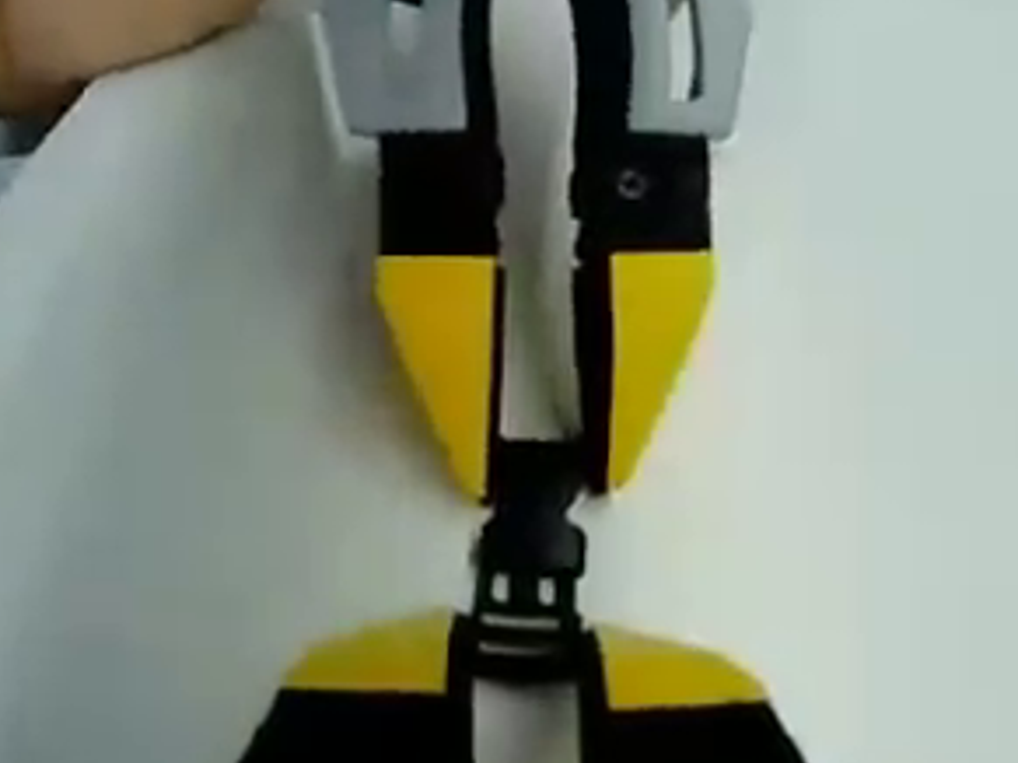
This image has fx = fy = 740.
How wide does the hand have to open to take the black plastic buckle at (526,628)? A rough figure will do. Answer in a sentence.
The black plastic buckle at (526,628) is roughly 20 mm across.
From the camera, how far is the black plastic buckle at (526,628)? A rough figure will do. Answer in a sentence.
The distance from the camera to the black plastic buckle at (526,628) comes out to 128 mm.
